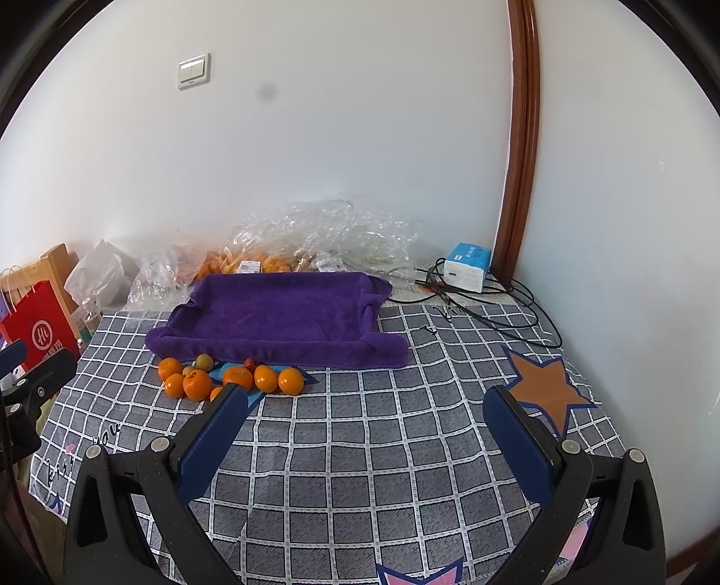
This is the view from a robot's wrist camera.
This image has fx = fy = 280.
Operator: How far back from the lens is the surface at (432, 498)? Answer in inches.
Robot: Close to 9 inches.
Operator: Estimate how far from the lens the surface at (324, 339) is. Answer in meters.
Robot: 0.41 meters.
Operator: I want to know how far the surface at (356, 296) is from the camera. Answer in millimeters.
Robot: The depth is 510 millimeters.
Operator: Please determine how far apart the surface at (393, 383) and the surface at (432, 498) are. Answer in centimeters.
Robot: Approximately 16 centimeters.
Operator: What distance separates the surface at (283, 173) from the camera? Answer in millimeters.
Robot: Estimated at 563 millimeters.
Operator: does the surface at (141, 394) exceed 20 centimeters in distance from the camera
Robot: yes
